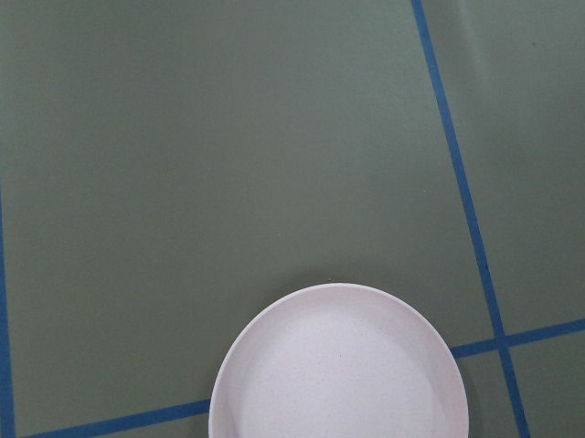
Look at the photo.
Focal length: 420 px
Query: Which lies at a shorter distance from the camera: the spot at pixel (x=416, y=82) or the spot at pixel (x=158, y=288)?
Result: the spot at pixel (x=158, y=288)
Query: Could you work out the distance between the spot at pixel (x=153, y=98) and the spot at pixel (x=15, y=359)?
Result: 0.238 m
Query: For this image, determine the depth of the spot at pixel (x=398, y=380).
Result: 0.354 m
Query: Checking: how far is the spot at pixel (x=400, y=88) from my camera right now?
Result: 0.409 m
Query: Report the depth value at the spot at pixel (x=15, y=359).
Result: 0.324 m
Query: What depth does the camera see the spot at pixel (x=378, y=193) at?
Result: 0.387 m
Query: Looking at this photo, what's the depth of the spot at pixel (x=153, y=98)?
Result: 0.374 m
